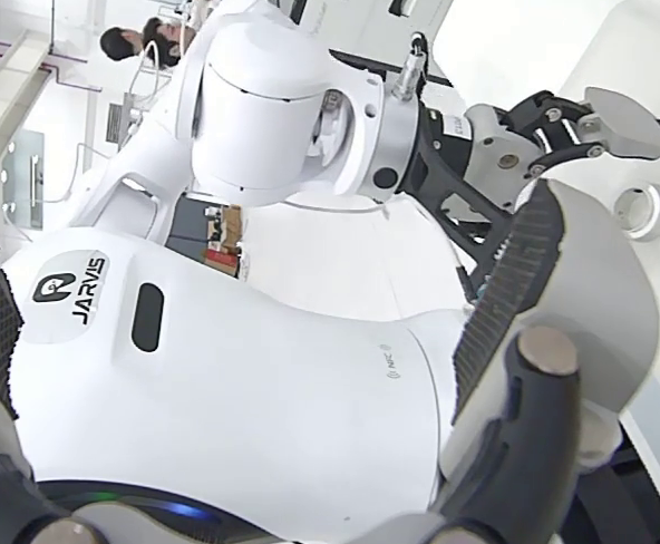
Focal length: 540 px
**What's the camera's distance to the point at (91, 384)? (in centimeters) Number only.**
37.3

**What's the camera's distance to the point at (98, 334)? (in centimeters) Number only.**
38.6

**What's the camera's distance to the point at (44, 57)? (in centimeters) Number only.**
522.4

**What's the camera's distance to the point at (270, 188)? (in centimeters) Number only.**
33.3

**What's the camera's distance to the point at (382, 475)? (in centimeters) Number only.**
46.2

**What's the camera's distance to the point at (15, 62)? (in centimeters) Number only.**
516.8

